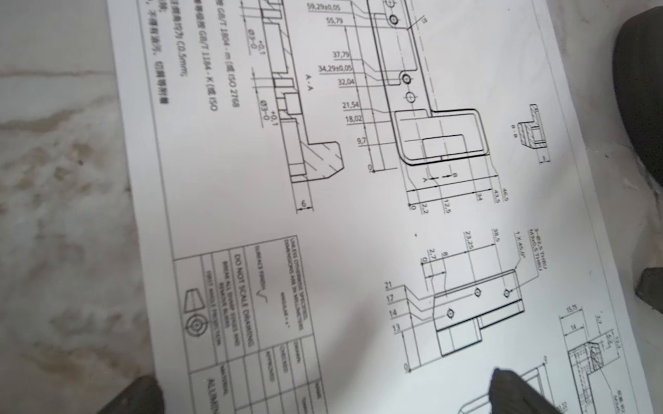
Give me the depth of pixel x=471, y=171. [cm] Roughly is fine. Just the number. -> 15
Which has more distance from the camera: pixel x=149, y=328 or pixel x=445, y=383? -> pixel x=445, y=383
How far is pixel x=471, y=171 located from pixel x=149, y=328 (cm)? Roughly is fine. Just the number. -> 13
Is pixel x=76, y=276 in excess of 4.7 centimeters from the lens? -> yes
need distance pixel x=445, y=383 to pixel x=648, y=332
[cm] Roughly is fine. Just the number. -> 13
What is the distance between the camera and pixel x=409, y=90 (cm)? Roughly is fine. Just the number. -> 15
